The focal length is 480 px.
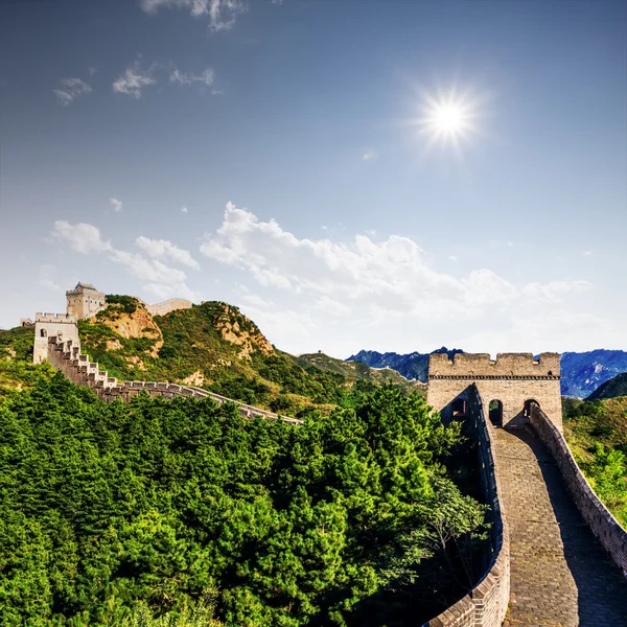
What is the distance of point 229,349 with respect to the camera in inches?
2872

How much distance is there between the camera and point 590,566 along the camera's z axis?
14312 millimetres

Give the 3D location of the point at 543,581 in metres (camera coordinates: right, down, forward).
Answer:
(6.53, 7.59, 13.49)

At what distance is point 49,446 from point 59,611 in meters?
10.2

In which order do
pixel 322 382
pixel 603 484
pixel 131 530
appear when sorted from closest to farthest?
pixel 131 530 < pixel 603 484 < pixel 322 382

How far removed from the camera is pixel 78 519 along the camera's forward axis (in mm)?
23750

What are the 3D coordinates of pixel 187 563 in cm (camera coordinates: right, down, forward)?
(-497, 988, 1880)

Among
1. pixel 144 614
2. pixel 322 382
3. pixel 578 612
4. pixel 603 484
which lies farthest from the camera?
pixel 322 382

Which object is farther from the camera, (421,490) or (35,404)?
(35,404)

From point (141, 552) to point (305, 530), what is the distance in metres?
7.06

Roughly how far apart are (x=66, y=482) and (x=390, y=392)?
18.0m

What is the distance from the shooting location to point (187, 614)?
690 inches

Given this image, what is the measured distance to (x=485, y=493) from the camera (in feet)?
64.0

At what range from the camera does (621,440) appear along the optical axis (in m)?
40.8

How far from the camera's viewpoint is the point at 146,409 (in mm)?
33562

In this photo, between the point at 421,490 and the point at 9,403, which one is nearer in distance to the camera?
the point at 421,490

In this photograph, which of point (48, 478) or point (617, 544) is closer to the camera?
point (617, 544)

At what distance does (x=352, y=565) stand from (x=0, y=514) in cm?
1782

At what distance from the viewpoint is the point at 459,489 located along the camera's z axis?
2108cm

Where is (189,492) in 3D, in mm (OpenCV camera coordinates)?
(-6040, 8742, 23234)

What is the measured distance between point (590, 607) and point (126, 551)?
1759 cm

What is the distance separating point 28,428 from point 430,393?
25.2m

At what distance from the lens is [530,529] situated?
652 inches
